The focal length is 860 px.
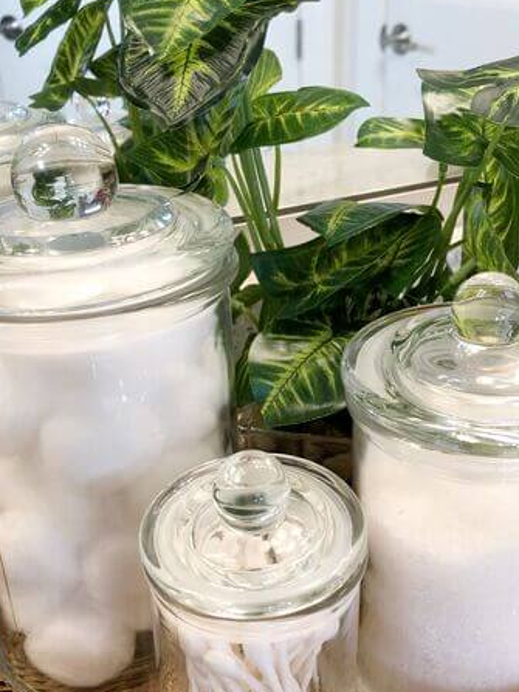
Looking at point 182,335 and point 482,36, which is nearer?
point 182,335

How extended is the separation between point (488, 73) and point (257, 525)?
20 centimetres

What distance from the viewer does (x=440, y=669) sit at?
1.15 feet

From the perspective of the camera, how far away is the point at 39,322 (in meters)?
0.31

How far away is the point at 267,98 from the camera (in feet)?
1.45

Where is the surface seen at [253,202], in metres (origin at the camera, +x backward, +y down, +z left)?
(-0.47, -0.08, 0.00)

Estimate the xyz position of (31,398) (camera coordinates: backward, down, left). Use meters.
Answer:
(-0.33, 0.02, 0.09)

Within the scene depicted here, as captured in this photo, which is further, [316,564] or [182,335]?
[182,335]

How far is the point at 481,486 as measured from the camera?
1.03ft

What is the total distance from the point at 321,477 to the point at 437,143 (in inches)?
6.1

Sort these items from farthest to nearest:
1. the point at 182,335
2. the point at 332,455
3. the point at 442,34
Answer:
the point at 442,34 > the point at 332,455 > the point at 182,335

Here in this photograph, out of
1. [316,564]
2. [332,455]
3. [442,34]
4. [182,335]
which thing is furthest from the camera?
[442,34]

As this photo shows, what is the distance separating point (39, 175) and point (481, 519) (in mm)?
215

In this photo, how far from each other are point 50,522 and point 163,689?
0.08 metres

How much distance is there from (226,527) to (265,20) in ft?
0.69

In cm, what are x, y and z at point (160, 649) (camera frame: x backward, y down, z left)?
(-34, 12, 4)

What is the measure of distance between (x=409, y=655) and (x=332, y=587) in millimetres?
90

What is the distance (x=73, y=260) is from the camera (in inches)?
13.0

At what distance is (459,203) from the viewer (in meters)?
0.42

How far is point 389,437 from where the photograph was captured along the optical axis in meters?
0.33

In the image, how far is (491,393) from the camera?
0.32 meters

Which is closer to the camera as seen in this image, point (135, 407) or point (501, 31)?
point (135, 407)

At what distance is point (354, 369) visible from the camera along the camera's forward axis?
351mm
